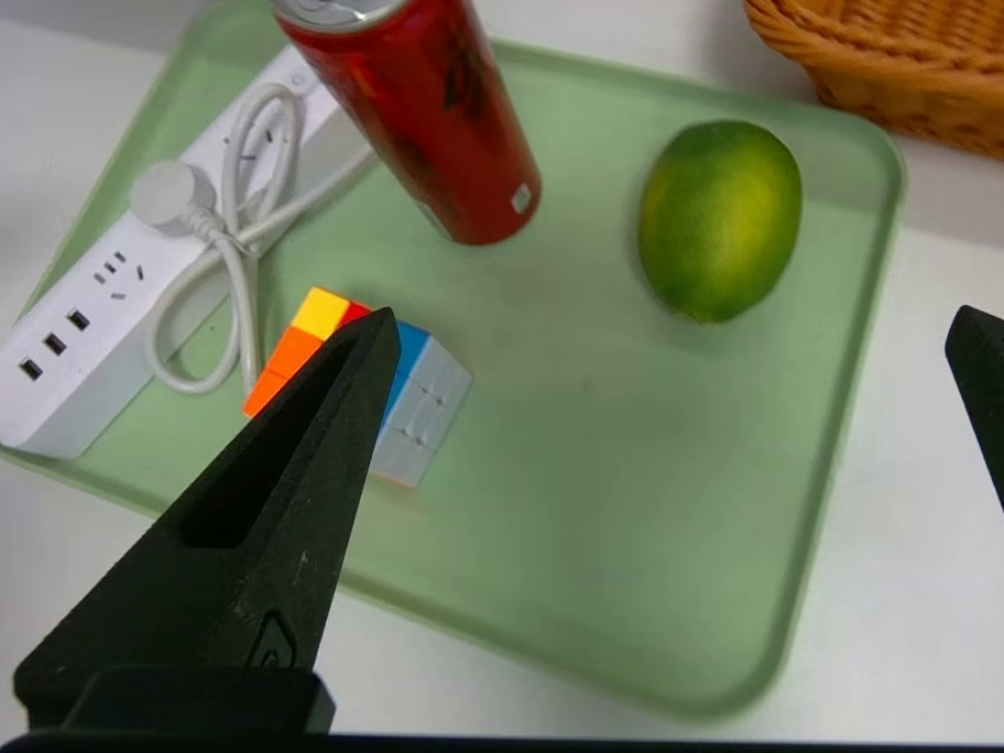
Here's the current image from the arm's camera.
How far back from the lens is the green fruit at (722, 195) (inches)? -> 10.4 inches
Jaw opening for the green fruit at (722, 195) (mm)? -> 61 millimetres
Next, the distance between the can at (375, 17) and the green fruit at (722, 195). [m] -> 0.131 metres
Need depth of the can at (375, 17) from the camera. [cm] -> 20.1 centimetres
